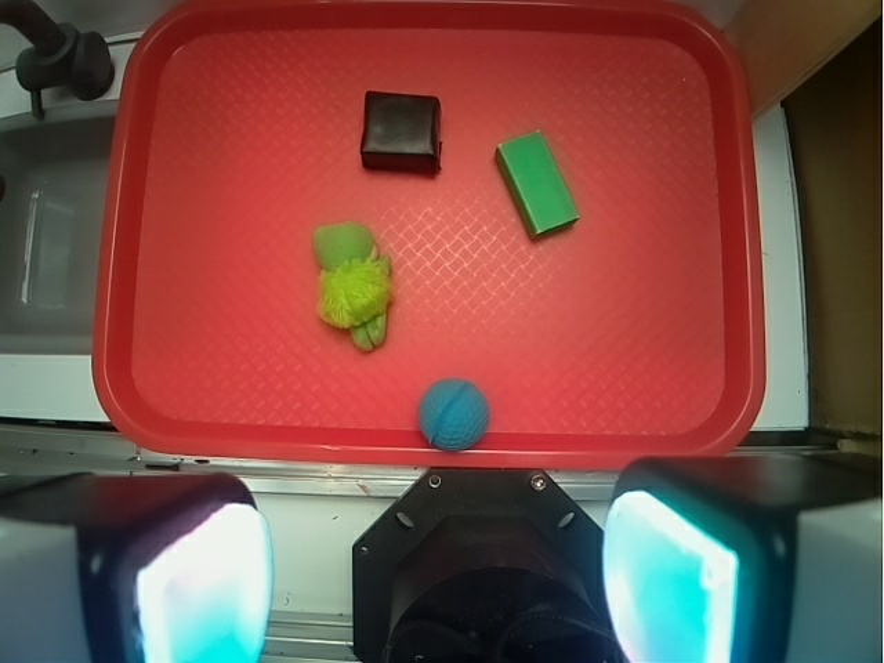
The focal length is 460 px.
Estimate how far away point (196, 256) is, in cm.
28.4
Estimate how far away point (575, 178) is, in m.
0.283
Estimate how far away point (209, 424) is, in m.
0.275
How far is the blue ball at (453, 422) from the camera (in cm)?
25.6
